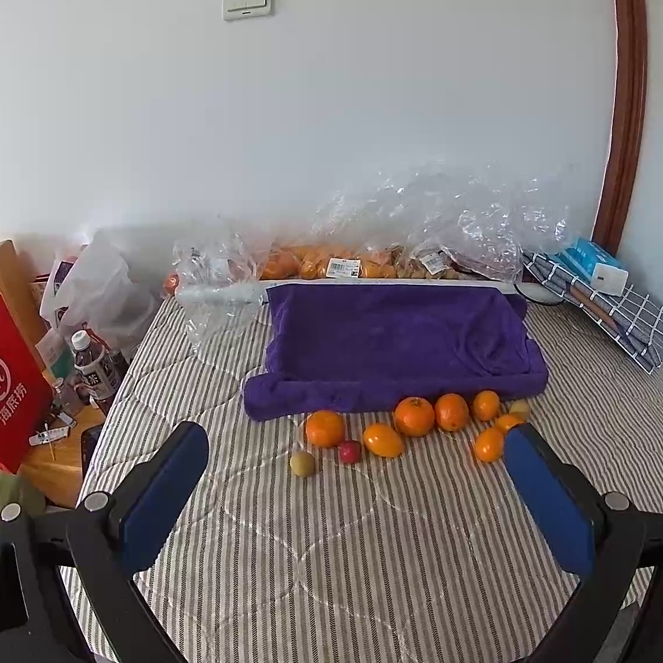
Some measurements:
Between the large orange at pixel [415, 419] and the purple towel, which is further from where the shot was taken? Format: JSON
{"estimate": "purple towel"}
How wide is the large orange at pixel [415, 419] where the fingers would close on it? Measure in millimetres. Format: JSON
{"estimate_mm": 42}
